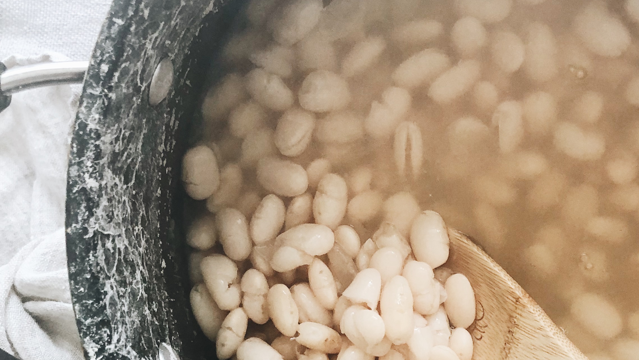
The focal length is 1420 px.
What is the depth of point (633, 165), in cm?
36.3
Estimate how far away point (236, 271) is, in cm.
35.4
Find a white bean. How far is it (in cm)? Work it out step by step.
Location: (397, 309)
Edges: (395, 276), (398, 343)
Apparent span = sqrt((398 - 395)**2 + (343 - 276)**2) = 67 px
Physical span ~ 1.6 cm
Depth = focal length * physical span / apparent span = 1420 * 1.6 / 67 = 33.9 cm
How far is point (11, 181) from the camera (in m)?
0.39
